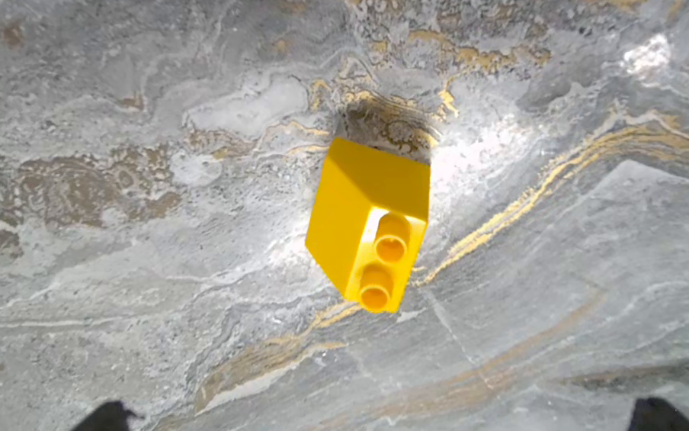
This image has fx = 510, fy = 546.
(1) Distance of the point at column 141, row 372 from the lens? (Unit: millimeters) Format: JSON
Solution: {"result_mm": 231}
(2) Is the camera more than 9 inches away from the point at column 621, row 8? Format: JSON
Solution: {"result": false}
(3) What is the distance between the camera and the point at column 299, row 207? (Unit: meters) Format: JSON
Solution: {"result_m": 0.175}
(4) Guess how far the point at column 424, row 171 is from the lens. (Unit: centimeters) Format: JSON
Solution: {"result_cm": 15.3}
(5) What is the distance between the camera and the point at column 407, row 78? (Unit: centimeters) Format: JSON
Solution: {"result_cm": 14.5}
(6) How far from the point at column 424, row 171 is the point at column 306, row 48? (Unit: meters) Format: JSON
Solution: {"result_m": 0.048}
